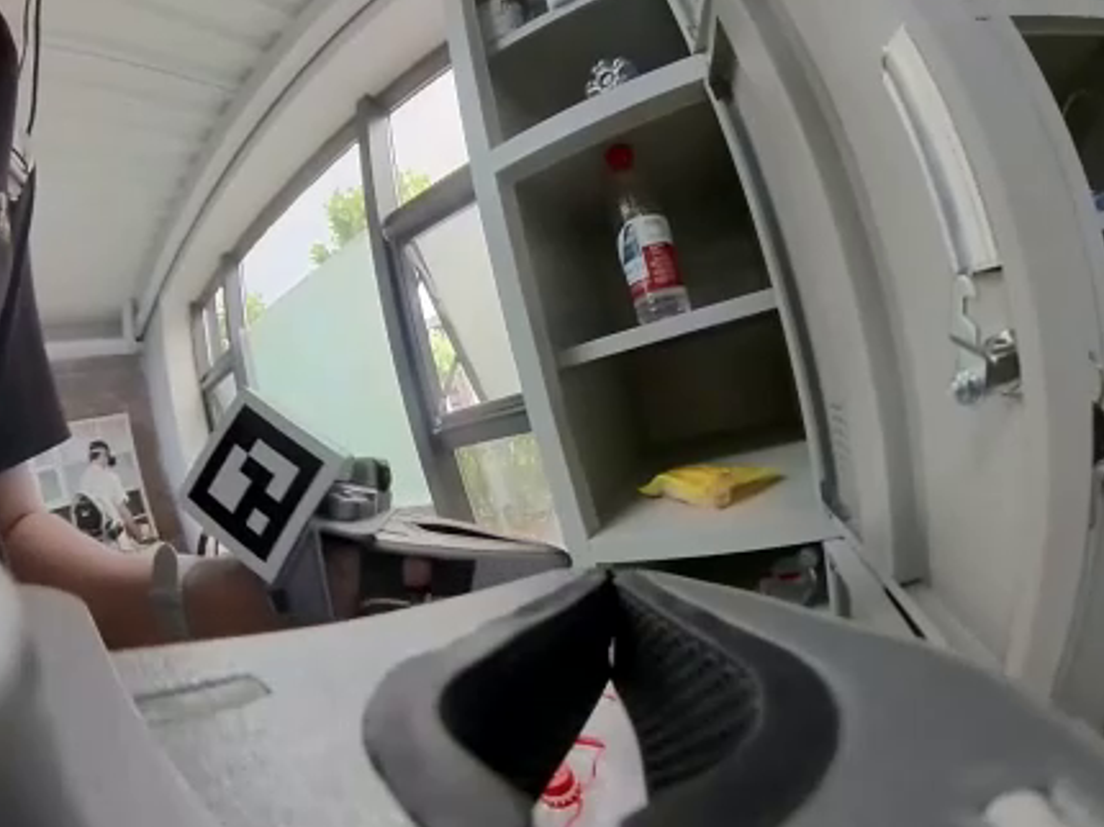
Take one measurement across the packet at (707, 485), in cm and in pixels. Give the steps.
Real size ≈ 15.6 cm
Opposite edges: (645, 485), (774, 485)
Apparent size = 774 - 645 = 129 px
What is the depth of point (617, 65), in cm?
35.9
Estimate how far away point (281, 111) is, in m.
1.221
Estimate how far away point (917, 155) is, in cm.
11.5
